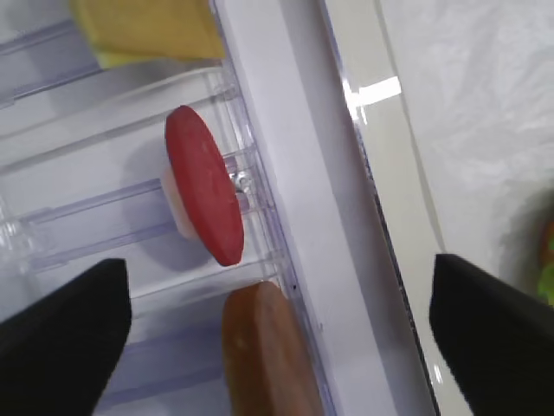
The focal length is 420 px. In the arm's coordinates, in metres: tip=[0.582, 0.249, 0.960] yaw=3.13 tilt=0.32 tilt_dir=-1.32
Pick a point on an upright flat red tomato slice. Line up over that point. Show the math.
Upright flat red tomato slice: pixel (203, 197)
Where the gripper would land: (297, 218)
Error right in the picture ~ -0.040 m
Error up in the picture ~ 0.020 m
Picture right, in the arm's axes = (cos(yaw), sin(yaw)) = (cos(3.13), sin(3.13)) = (-1.000, 0.012)
Picture up, in the arm's axes = (-sin(yaw), cos(yaw)) = (-0.012, -1.000)
Move = error right * picture right + error up * picture up = -0.040 * (-1.000, 0.012) + 0.020 * (-0.012, -1.000) = (0.040, -0.020) m
Goal = tip + move = (0.582, 0.249) + (0.040, -0.020) = (0.622, 0.229) m
Distance to move = sqrt(0.040**2 + (-0.020)**2) = 0.045 m
Lined up before moving (within 0.02 m)? 0.045 >= 0.02, so no
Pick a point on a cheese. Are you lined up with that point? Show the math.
Cheese: pixel (143, 29)
Where the gripper would land: (297, 218)
Error right in the picture ~ -0.069 m
Error up in the picture ~ 0.096 m
Picture right, in the arm's axes = (cos(yaw), sin(yaw)) = (cos(3.13), sin(3.13)) = (-1.000, 0.012)
Picture up, in the arm's axes = (-sin(yaw), cos(yaw)) = (-0.012, -1.000)
Move = error right * picture right + error up * picture up = -0.069 * (-1.000, 0.012) + 0.096 * (-0.012, -1.000) = (0.068, -0.097) m
Goal = tip + move = (0.582, 0.249) + (0.068, -0.097) = (0.650, 0.152) m
Distance to move = sqrt(0.068**2 + (-0.097)**2) = 0.118 m
Lined up (within 0.02 m)? 0.118 >= 0.02, so no
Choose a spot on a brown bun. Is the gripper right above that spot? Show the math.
Brown bun: pixel (264, 356)
Where the gripper would land: (297, 218)
Error right in the picture ~ -0.011 m
Error up in the picture ~ -0.046 m
Picture right, in the arm's axes = (cos(yaw), sin(yaw)) = (cos(3.13), sin(3.13)) = (-1.000, 0.012)
Picture up, in the arm's axes = (-sin(yaw), cos(yaw)) = (-0.012, -1.000)
Move = error right * picture right + error up * picture up = -0.011 * (-1.000, 0.012) + (-0.046) * (-0.012, -1.000) = (0.012, 0.046) m
Goal = tip + move = (0.582, 0.249) + (0.012, 0.046) = (0.594, 0.295) m
Distance to move = sqrt(0.012**2 + 0.046**2) = 0.048 m
Lined up (within 0.02 m)? 0.048 >= 0.02, so no
